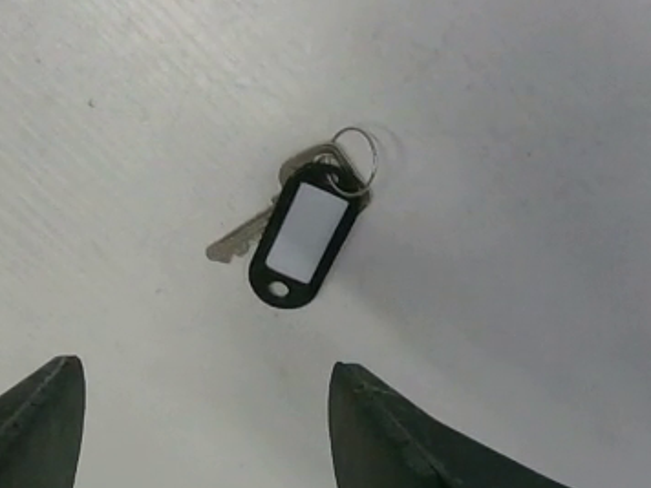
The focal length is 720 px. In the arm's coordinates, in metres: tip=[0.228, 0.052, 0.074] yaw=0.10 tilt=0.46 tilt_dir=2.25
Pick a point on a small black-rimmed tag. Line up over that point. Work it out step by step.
Small black-rimmed tag: pixel (315, 216)
Going straight down, the gripper lands at: (271, 236)
Gap right in the image ≈ 0.012 m
Gap up in the image ≈ 0.008 m
Image right, in the arm's axes = (cos(yaw), sin(yaw)) = (cos(0.10), sin(0.10)) = (0.995, 0.100)
Image up, in the arm's axes = (-sin(yaw), cos(yaw)) = (-0.100, 0.995)
Move = gap right × image right + gap up × image up = 0.012 × (0.995, 0.100) + 0.008 × (-0.100, 0.995) = (0.011, 0.009) m
Target = tip + move = (0.228, 0.052) + (0.011, 0.009) = (0.239, 0.061) m
Length of the move = √(0.011² + 0.009²) = 0.014 m
Lined up before moving (within 0.02 m)? 0.014 < 0.02, so yes
